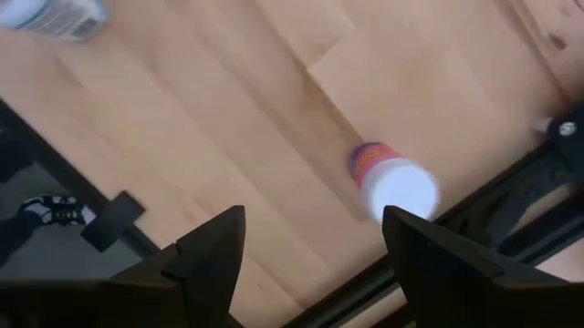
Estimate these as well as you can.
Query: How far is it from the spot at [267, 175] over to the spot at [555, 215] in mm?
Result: approximately 225 millimeters
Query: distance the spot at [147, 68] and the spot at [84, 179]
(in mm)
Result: approximately 110 millimeters
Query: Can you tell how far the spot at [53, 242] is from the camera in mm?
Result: approximately 261 millimeters
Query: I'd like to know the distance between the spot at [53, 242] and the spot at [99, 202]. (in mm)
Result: approximately 61 millimeters
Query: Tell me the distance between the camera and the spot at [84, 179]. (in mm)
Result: approximately 247 millimeters
